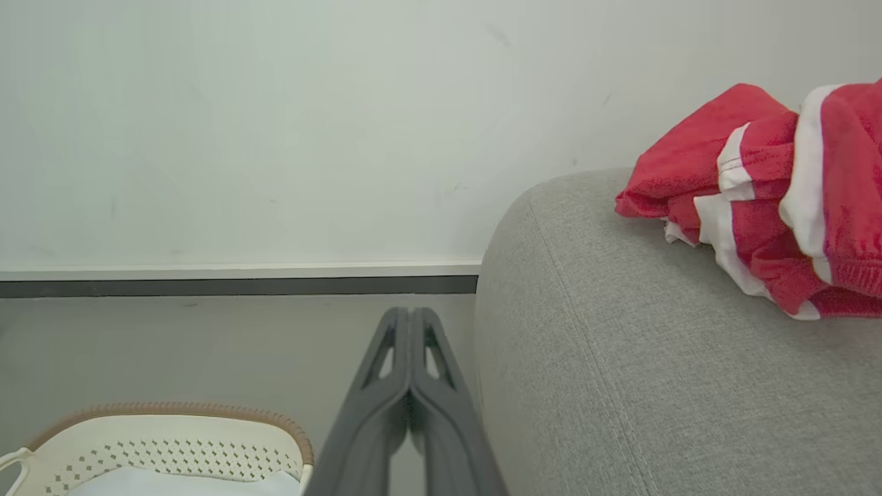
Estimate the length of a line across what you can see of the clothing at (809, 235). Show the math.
Actual span ≈ 11.7 cm
Edge pixels: (805, 100), (812, 318)
Span in the image = √((812 − 805)² + (318 − 100)²) = 218 px
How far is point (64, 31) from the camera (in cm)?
58.3
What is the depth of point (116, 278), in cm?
82.4
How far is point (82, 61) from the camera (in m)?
0.607
